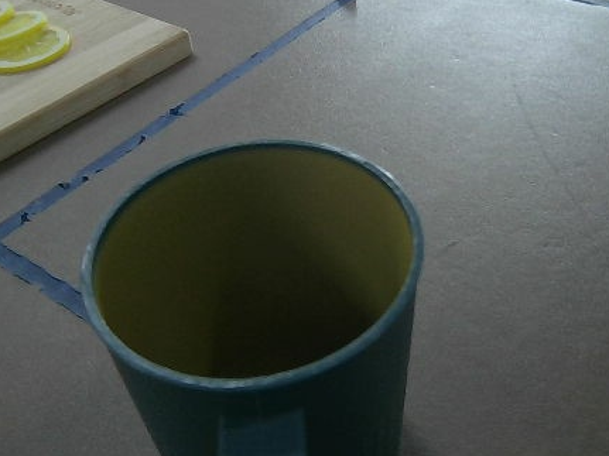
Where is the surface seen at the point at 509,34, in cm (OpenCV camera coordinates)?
(13.7, -12.9, 42.9)

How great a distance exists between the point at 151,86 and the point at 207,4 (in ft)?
0.381

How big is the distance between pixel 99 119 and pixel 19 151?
4.7 cm

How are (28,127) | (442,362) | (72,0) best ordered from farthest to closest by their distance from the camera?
(72,0) > (28,127) > (442,362)

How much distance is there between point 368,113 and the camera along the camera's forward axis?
0.370 metres

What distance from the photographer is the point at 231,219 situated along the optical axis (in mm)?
201

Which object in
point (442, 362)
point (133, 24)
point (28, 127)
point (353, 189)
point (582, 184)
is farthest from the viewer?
point (133, 24)

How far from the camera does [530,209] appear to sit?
0.304m

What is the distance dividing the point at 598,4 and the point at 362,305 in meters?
0.363

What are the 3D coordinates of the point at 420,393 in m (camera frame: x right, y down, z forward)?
(0.042, 0.060, 0.238)

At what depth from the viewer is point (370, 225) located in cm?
19.0

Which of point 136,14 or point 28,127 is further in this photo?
point 136,14

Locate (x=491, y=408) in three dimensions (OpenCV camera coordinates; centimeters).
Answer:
(6.6, 6.4, 23.1)

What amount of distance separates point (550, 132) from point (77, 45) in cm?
29.1

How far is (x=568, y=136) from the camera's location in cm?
34.4

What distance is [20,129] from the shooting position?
359mm

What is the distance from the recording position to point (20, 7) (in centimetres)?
46.3

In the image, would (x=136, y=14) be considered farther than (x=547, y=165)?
Yes

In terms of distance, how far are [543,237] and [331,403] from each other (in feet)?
0.583

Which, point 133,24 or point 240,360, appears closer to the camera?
point 240,360

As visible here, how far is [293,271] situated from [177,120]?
191mm

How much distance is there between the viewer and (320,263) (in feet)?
0.693

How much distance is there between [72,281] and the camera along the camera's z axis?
0.953 feet
